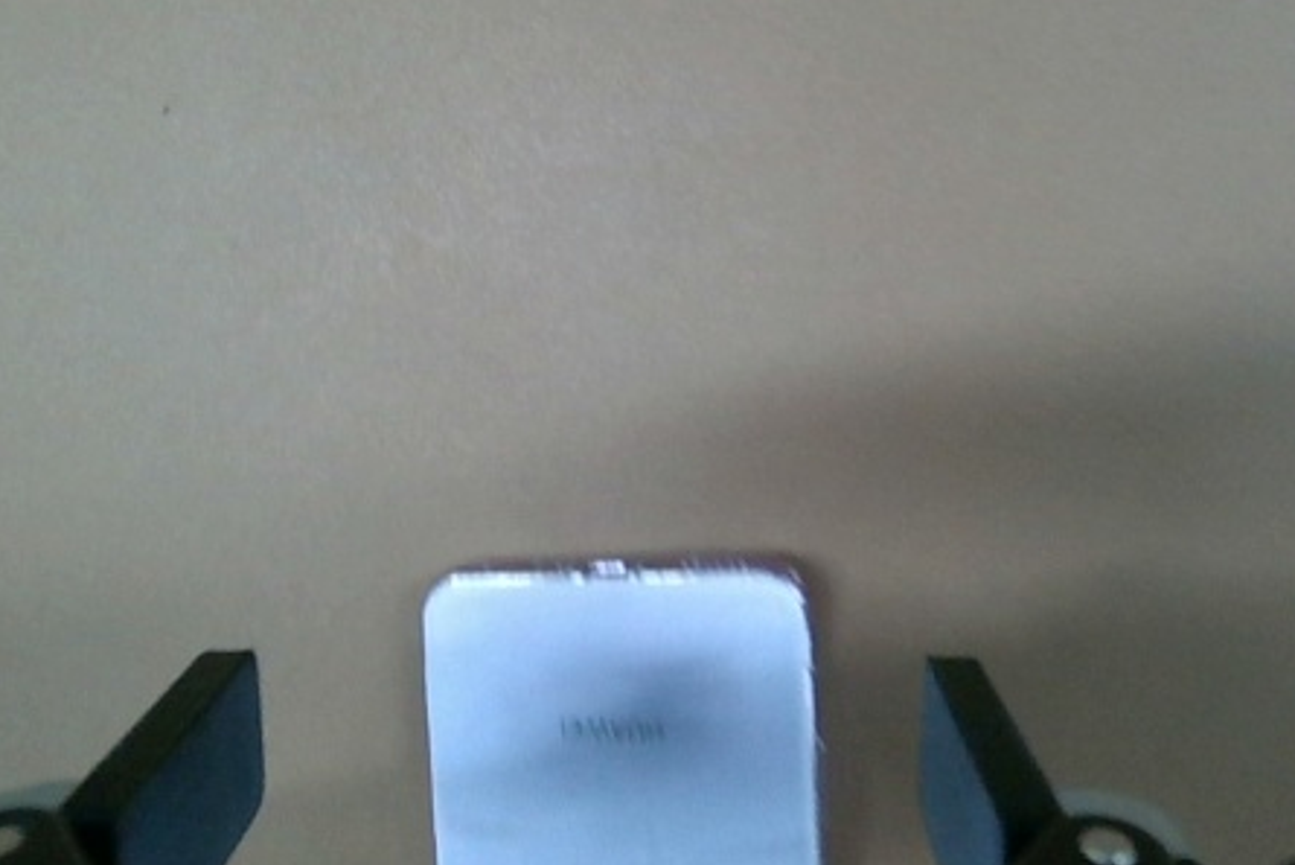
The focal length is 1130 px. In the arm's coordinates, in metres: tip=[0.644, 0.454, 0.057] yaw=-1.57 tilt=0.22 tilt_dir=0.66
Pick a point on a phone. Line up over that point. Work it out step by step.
Phone: at (621, 706)
Spot straight below the gripper: (652, 607)
Error right in the picture ≈ -0.006 m
Error up in the picture ≈ -0.018 m
Picture right, in the arm's axes = (cos(yaw), sin(yaw)) = (cos(-1.57), sin(-1.57)) = (0.001, -1.000)
Picture up, in the arm's axes = (-sin(yaw), cos(yaw)) = (1.000, 0.001)
Move = error right × picture right + error up × picture up = -0.006 × (0.001, -1.000) + (-0.018) × (1.000, 0.001) = (-0.018, 0.006) m
Goal = tip + move = (0.644, 0.454) + (-0.018, 0.006) = (0.626, 0.460) m
Distance to move = √((-0.018)² + 0.006²) = 0.019 m
Already lined up (within 0.02 m)? 0.019 < 0.02, so yes
